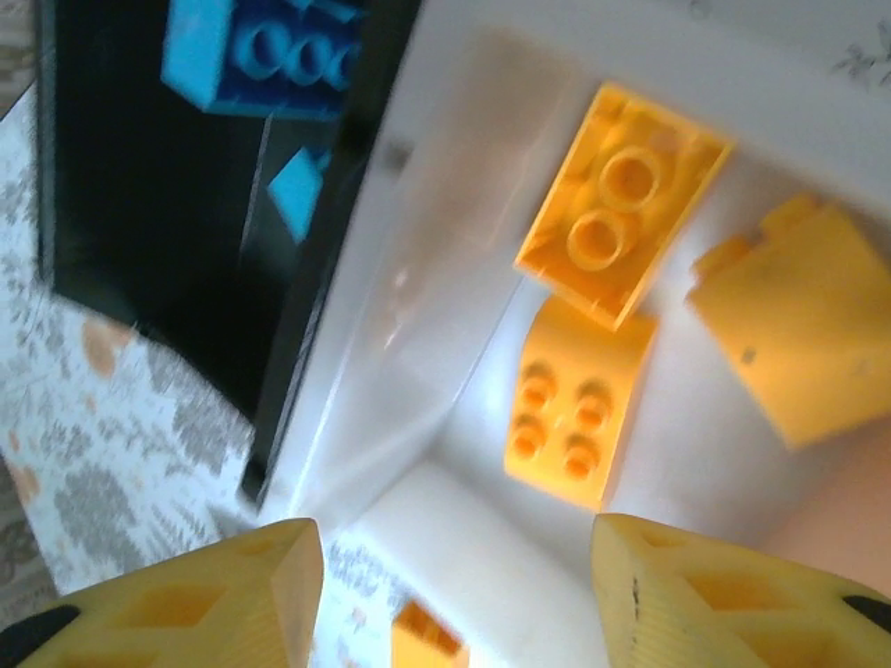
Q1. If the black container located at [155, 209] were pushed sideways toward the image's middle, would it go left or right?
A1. right

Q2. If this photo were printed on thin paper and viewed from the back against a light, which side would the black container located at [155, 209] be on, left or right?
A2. right

